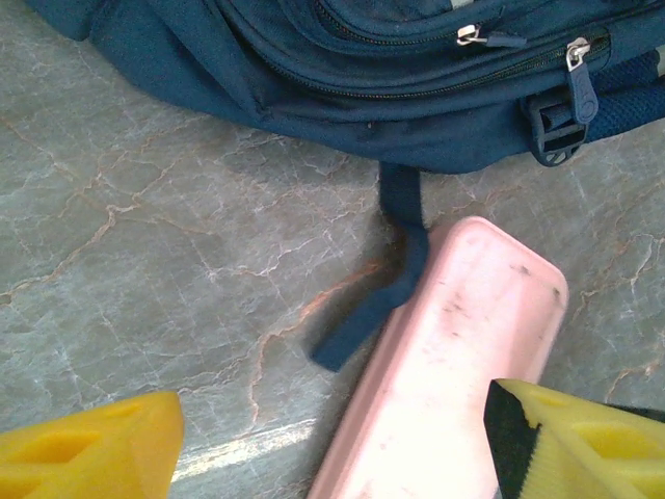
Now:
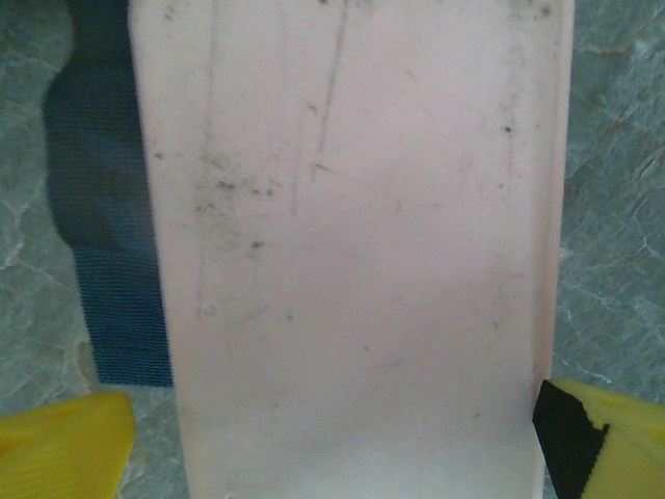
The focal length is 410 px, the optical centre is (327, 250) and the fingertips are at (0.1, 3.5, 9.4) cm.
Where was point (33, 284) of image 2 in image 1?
[267, 291]
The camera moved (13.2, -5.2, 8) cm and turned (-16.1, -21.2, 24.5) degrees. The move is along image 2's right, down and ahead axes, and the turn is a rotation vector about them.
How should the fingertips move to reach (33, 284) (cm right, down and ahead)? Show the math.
In image 1: (267, 291)
Lens distortion: small
With the camera's turn undone = (267, 291) rotated by (16.1, 21.2, -24.5) degrees = (415, 165)
Disparity in x = 415 − 33 = 382 px
Pixels from centre = 415 − 327 = 88 px
Depth = (focal length × move right − pixels from centre × move ahead) / disparity = (410 × 13.2 − 88 × 8) / 382 = (5412 − 704) / 382 = 4708 / 382 = 12.3 cm
Right of the camera = (x − centre x) × depth / focal length = (33 − 327) × 12.3 / 410 = -8.8 cm
Down from the camera = (y − centre y) × depth / focal length = (284 − 250) × 12.3 / 410 = 1.0 cm
From the fingertips = (right, down, depth) − fingertips = (-8.8, 1.0, 12.3) − (0.1, 3.5, 9.4) = (-8.9, -2.5, 2.9) cm
Between the fingers? no
